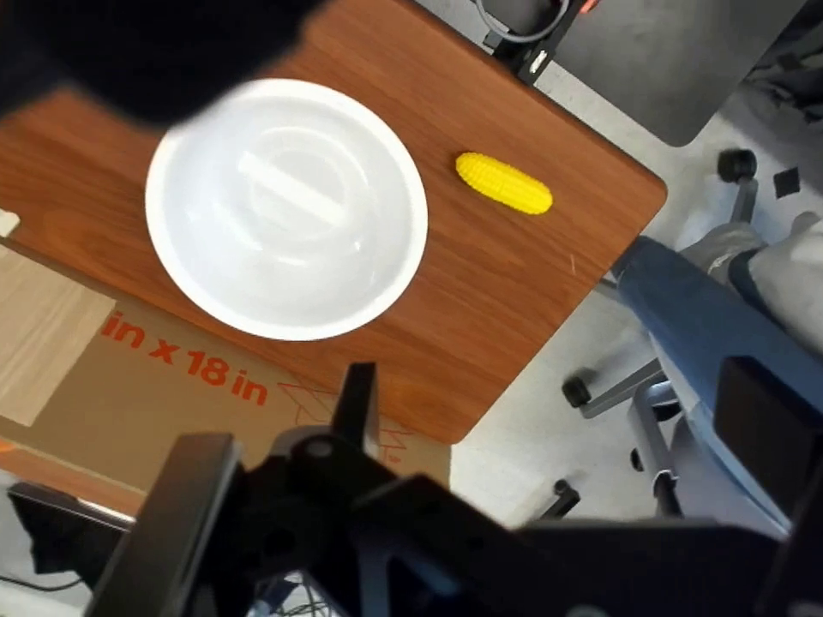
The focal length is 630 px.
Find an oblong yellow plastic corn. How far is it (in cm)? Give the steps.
Location: (500, 182)
Endpoints: (456, 159), (549, 206)
Size in the image = √((549 − 456)² + (206 − 159)²) = 104 px
Physical size ≈ 8.9 cm
Distance = focal length × physical size / size in the image = 630 × 8.9 / 104 = 53.9 cm
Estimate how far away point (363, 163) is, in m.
0.516
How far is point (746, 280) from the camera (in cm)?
105.8
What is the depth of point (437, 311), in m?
0.600
